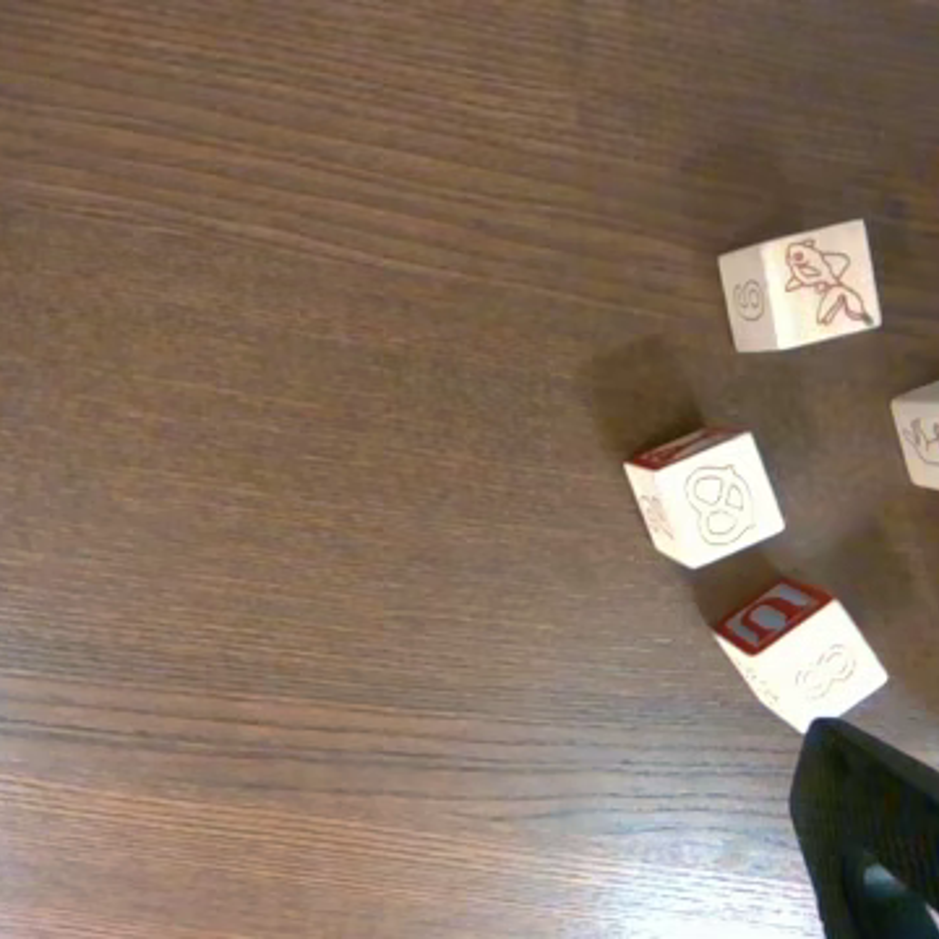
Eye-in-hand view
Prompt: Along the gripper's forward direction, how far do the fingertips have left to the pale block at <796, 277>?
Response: 6 inches

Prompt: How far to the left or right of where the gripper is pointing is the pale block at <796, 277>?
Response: right: 4 inches

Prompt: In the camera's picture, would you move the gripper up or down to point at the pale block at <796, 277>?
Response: up

